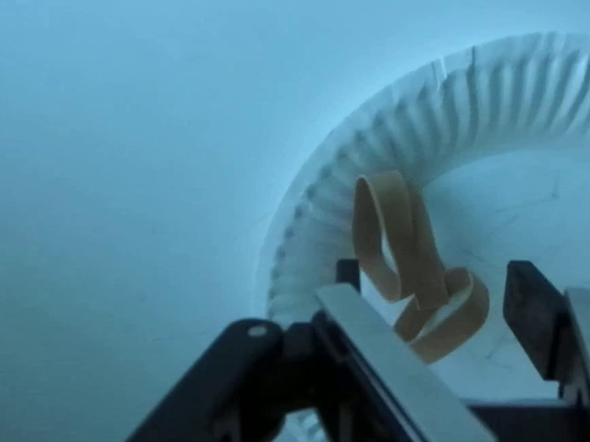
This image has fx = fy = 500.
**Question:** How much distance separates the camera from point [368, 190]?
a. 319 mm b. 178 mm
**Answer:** b.

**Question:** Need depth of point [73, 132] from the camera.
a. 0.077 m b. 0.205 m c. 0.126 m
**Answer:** b.

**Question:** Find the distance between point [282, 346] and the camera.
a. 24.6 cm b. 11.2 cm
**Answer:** b.

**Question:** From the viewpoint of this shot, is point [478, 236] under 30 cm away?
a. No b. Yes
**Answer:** b.

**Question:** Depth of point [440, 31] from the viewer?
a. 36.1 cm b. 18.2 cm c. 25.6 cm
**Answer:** b.

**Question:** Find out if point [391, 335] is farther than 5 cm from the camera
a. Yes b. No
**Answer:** a.

